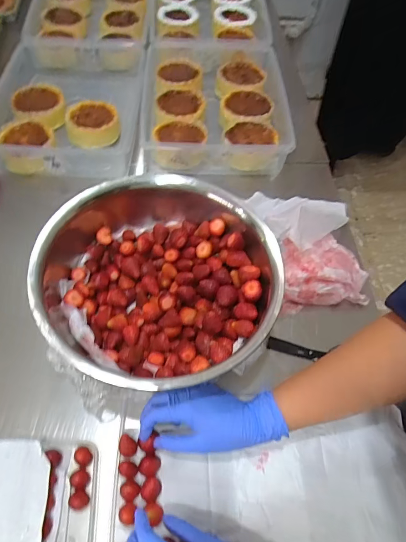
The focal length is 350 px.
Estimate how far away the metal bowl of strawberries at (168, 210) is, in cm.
51.1
